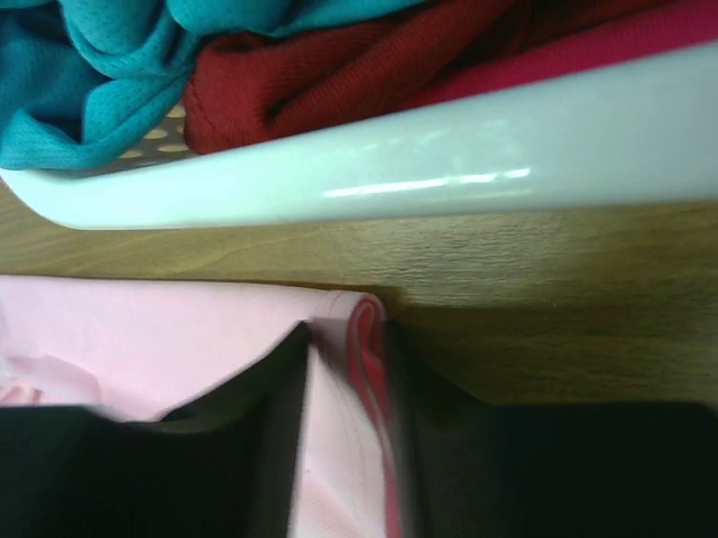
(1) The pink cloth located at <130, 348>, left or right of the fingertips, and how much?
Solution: left by 131 mm
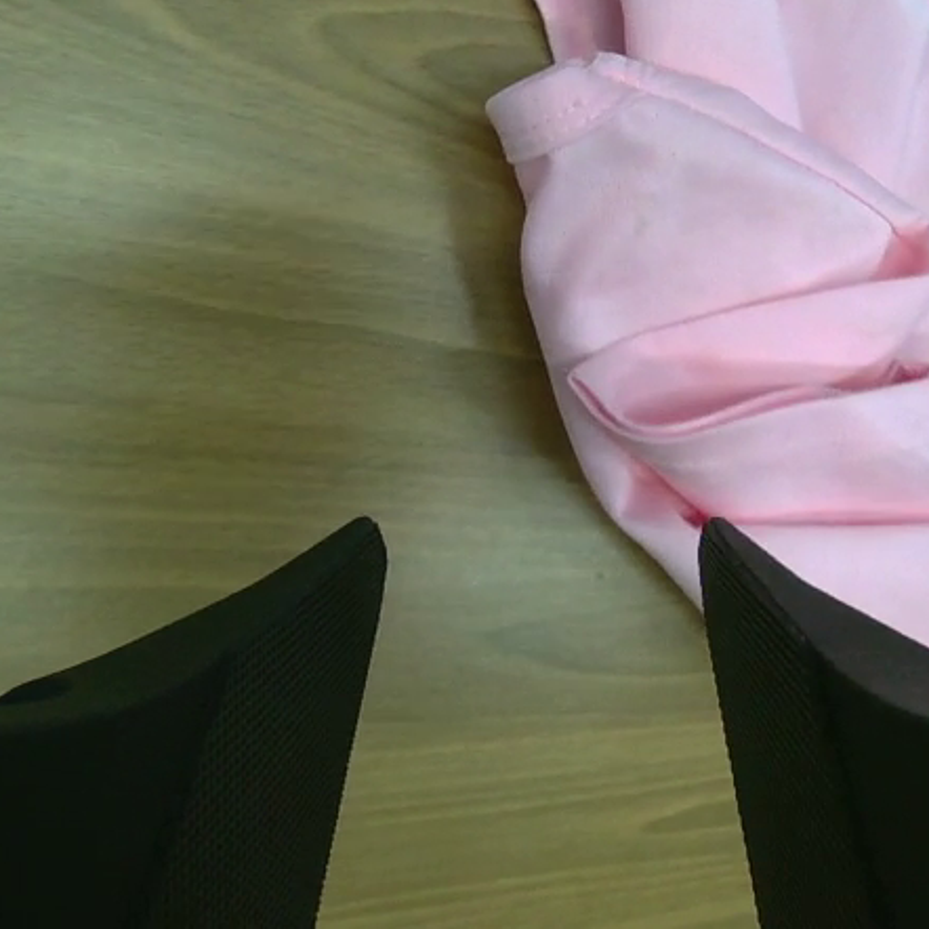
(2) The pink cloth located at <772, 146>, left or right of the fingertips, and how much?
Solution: right by 53 mm
